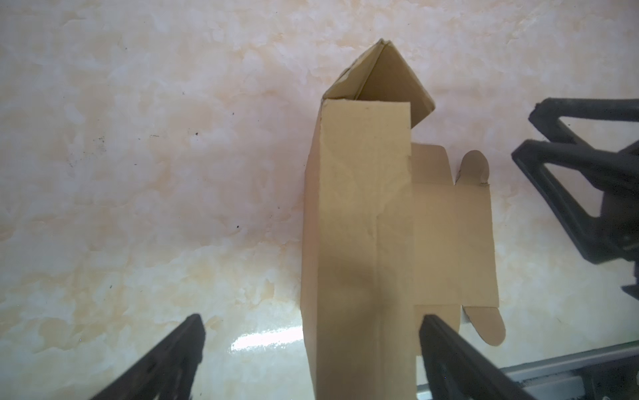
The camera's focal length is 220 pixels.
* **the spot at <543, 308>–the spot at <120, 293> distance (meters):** 0.510
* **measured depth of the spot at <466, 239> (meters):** 0.293
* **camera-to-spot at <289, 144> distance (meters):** 0.274
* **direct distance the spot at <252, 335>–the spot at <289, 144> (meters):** 0.205
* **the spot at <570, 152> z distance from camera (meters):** 0.127
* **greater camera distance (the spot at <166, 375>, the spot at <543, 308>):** spot at <543, 308>
